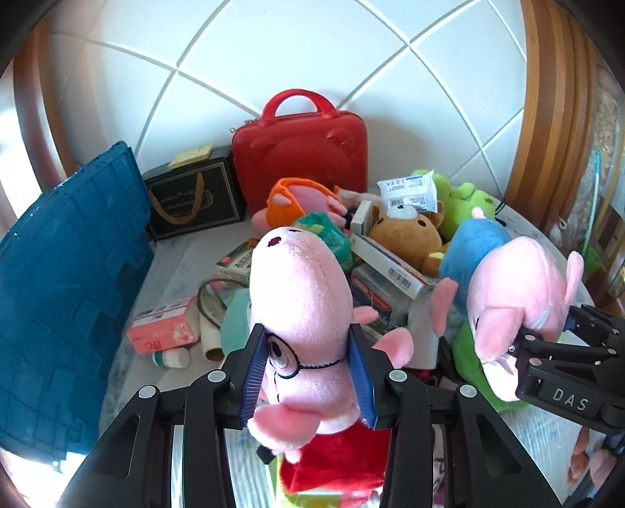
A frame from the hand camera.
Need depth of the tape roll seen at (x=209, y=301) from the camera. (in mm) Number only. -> 351
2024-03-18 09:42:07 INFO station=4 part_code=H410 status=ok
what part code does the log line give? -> the part code is H410
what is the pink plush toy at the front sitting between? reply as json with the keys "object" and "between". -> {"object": "pink plush toy", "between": "gripper jaws"}
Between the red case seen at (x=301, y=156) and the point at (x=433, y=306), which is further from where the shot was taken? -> red case seen at (x=301, y=156)
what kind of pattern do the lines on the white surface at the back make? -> the lines cross diagonally to make a diamond pattern.
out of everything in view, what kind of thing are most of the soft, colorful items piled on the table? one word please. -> toys
